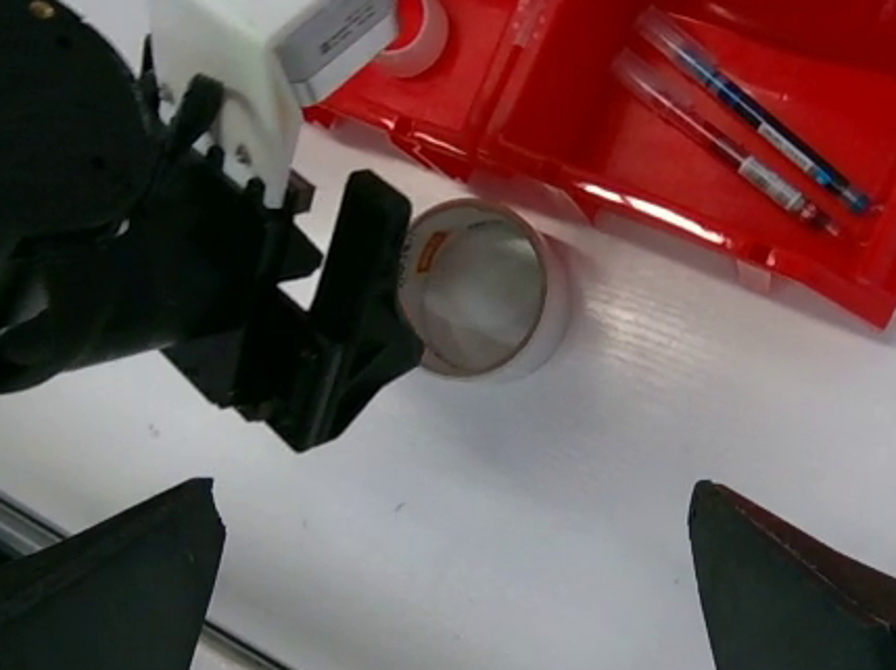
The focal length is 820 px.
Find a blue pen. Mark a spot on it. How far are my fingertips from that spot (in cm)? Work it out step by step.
Where the fingertips would meet: pixel (452, 500), depth ≈ 14.9 cm
Blue pen: pixel (658, 26), depth ≈ 39.0 cm
Ahead = object depth - fingertip depth = 39.0 - 14.9 = 24.1 cm
Right of the fingertips ≈ 8.9 cm
Down from the fingertips ≈ -19.5 cm
Distance = √(ahead² + right² + down²) = √(24.1² + 8.9² + (-19.5)²) = 32.3 cm
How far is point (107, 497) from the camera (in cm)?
49.5
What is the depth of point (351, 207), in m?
0.26
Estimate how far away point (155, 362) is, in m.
0.49
